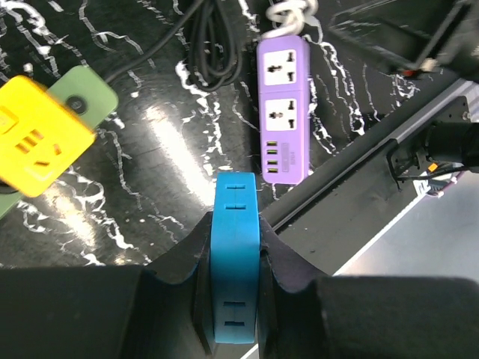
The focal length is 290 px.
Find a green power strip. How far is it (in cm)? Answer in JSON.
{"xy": [80, 90], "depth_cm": 24.9}
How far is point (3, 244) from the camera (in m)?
0.270
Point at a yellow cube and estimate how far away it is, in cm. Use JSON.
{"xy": [43, 136], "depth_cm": 19.2}
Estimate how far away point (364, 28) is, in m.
0.239
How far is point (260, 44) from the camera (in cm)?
31.4
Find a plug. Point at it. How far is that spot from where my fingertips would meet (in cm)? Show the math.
Where the fingertips would meet: pixel (236, 220), depth ≈ 14.9 cm
Plug: pixel (283, 56), depth ≈ 30.9 cm
Forward = object depth - fingertip depth = 30.9 - 14.9 = 16.0 cm
Right of the fingertips ≈ 4.7 cm
Down from the fingertips ≈ -15.3 cm
Distance = sqrt(forward^2 + right^2 + down^2) = sqrt(16.0^2 + 4.7^2 + (-15.3)^2) = 22.6 cm
